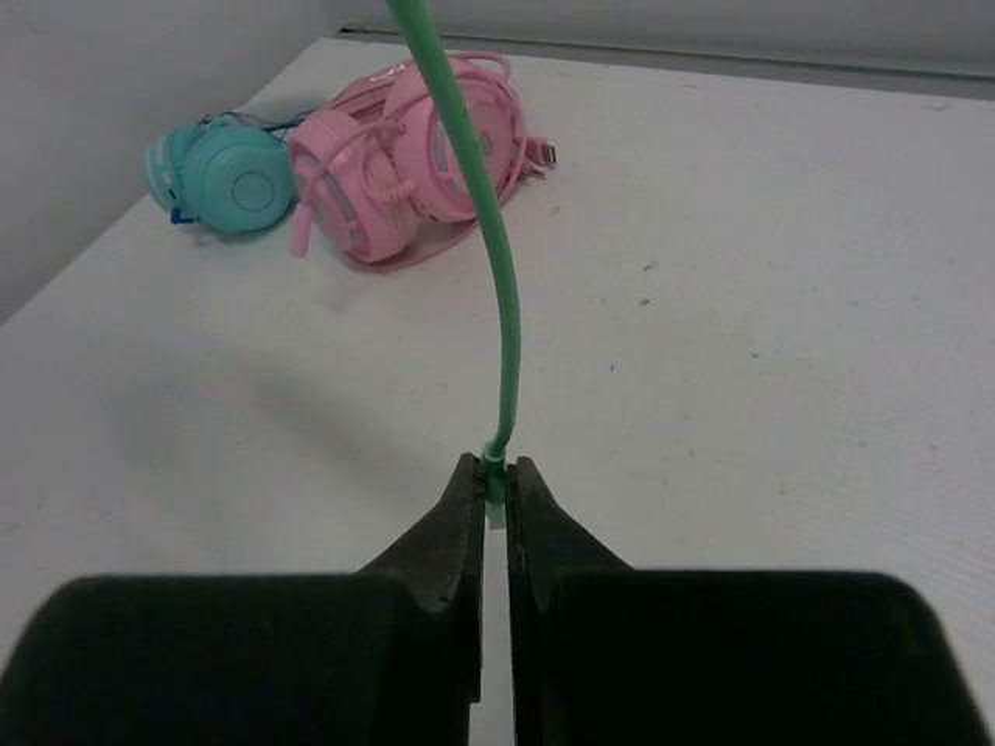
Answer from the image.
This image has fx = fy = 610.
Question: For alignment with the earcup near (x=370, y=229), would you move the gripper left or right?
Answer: Left, I think.

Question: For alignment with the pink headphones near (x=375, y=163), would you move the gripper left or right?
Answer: Left, I think.

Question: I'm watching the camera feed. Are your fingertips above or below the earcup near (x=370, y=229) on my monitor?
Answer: The fingertips appear below the earcup near (x=370, y=229) in the image.

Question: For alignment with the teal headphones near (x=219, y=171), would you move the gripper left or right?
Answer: Left, I think.

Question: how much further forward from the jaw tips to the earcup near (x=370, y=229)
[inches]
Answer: Close to 9.9 in.

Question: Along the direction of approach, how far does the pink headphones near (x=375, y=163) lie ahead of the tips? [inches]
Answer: Approx. 10.5 in.

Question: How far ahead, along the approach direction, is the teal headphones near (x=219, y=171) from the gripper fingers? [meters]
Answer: Around 0.354 m to go.

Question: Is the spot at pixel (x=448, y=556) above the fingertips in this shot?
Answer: No.

